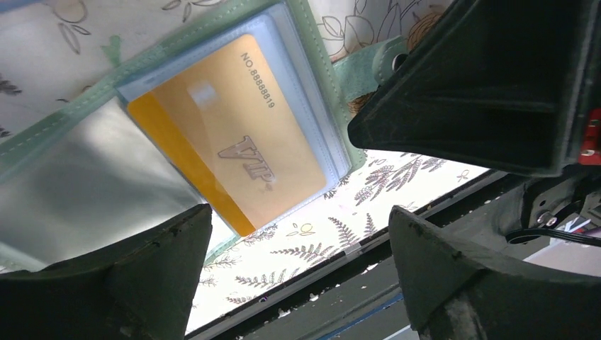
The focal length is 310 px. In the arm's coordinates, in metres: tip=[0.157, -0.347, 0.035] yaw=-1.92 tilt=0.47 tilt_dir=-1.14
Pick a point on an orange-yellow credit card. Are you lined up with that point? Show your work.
Orange-yellow credit card: at (213, 116)
Spot straight below the gripper: (288, 195)
Error right in the picture ≈ -0.032 m
Error up in the picture ≈ 0.048 m
Picture right, in the arm's axes = (cos(yaw), sin(yaw)) = (cos(-1.92), sin(-1.92)) = (-0.342, -0.940)
Picture up, in the arm's axes = (-sin(yaw), cos(yaw)) = (0.940, -0.342)
Move = error right × picture right + error up × picture up = -0.032 × (-0.342, -0.940) + 0.048 × (0.940, -0.342) = (0.056, 0.014) m
Goal = tip + move = (0.157, -0.347) + (0.056, 0.014) = (0.213, -0.333) m
Length of the move = √(0.056² + 0.014²) = 0.058 m
Lined up (within 0.02 m)? 0.058 ≥ 0.02, so no
